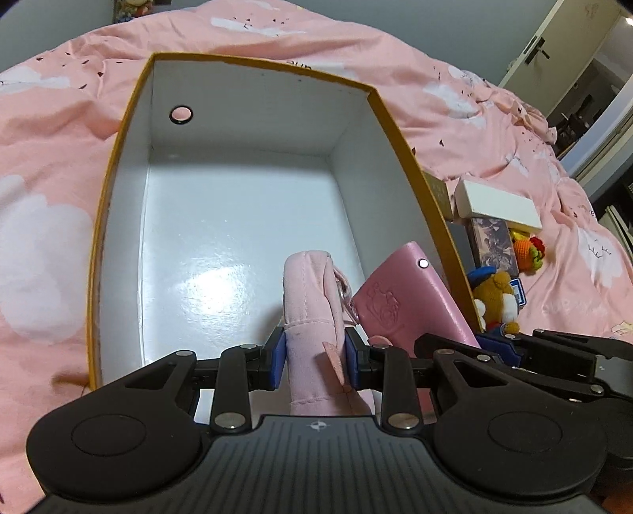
Give me the depth of the point at 506,73. (Unit: millimeters) Just the number.
1444
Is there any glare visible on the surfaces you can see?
Yes, there is a bright patch of reflected light on the shiny inside bottom of the white box.
Estimate depth: the open cardboard box at 119,166. (Unit: millimeters) Just the number.
132
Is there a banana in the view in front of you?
No, there is no banana in view.
Please report the distance between the lens and the point at 343,337. (Unit: millimeters) Just the number.
136
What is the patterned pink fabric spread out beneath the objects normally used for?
It looks like bedding, which is normally used to cover a bed.
